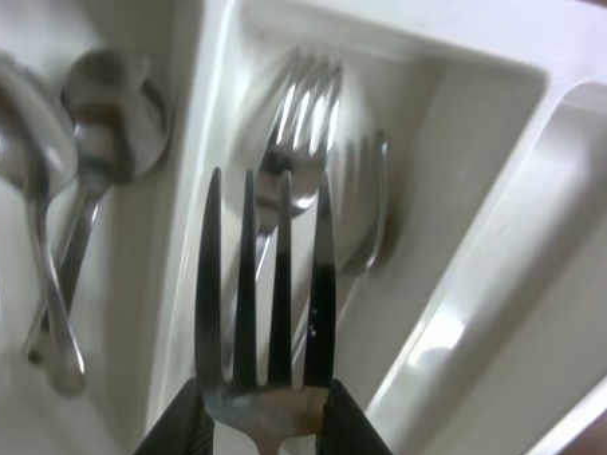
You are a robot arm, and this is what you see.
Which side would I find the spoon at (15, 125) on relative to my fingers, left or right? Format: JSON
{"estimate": "left"}
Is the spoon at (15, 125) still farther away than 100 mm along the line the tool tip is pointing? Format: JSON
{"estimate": false}
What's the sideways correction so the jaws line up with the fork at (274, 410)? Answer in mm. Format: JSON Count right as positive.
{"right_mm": 3}
